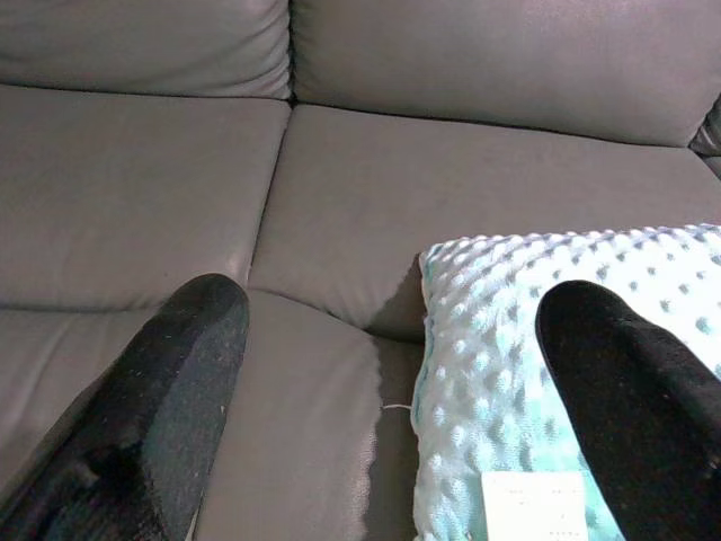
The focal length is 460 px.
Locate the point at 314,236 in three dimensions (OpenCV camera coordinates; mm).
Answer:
(-51, -36, 460)

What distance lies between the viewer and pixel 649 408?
6.8cm

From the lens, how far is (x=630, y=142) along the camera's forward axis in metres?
0.616

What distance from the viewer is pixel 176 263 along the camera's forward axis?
1.370 feet

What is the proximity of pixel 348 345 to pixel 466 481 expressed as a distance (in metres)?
0.163

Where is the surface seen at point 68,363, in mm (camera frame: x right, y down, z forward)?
(-228, 69, 349)

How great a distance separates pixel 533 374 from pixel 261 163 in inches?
14.70

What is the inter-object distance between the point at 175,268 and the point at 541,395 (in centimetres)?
32.0

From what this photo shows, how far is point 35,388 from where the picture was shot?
0.334m

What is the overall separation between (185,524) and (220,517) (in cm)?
27.1

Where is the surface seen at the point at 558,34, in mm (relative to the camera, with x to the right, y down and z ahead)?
(222, -276, 532)

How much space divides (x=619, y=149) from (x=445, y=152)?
243 millimetres

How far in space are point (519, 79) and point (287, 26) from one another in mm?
290

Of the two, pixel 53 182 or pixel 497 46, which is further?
pixel 497 46

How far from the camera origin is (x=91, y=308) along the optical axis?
1.297 feet

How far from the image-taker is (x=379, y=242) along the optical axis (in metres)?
0.456

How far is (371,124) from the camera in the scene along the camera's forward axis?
57.8cm

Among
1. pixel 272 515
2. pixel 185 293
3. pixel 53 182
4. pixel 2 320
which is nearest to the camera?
pixel 185 293

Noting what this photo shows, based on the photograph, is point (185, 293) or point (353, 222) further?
point (353, 222)

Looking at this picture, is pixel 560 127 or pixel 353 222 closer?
pixel 353 222

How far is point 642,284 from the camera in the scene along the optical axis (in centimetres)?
30.5

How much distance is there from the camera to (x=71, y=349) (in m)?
0.358

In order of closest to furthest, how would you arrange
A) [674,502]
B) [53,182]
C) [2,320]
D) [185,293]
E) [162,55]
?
[674,502] < [185,293] < [2,320] < [53,182] < [162,55]
